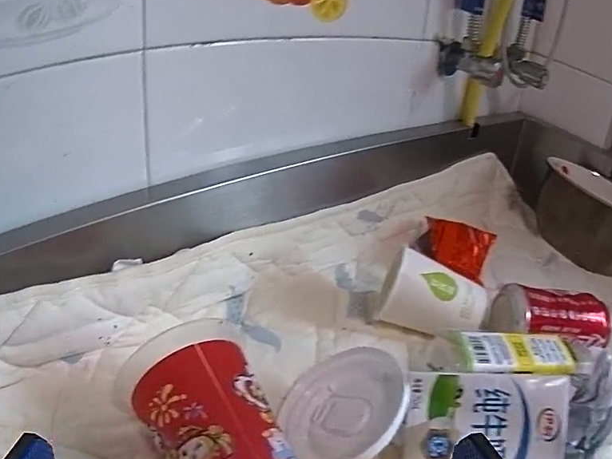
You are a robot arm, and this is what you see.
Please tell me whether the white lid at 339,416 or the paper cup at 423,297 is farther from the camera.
the paper cup
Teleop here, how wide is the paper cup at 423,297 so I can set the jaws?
5.6 centimetres
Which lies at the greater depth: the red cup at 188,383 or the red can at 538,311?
the red can
